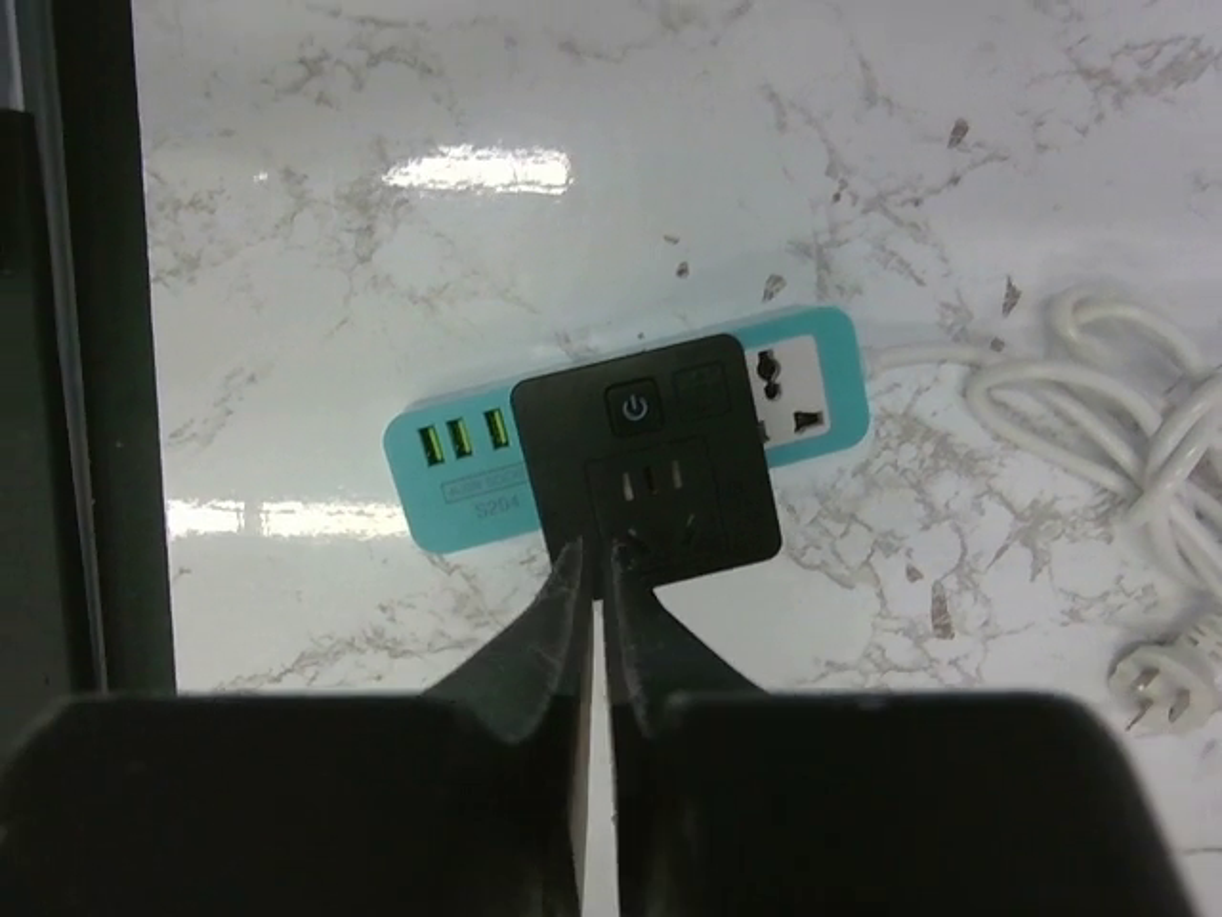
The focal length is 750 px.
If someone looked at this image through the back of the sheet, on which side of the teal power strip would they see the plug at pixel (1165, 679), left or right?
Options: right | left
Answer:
left
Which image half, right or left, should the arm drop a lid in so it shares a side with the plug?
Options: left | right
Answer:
right
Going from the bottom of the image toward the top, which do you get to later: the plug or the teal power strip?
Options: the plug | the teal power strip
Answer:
the teal power strip
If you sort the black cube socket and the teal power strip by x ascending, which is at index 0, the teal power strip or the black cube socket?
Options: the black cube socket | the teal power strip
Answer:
the teal power strip
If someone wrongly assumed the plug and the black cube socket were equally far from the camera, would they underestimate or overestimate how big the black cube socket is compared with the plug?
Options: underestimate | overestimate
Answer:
overestimate
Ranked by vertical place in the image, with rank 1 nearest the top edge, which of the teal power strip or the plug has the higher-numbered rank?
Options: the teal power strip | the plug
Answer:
the plug
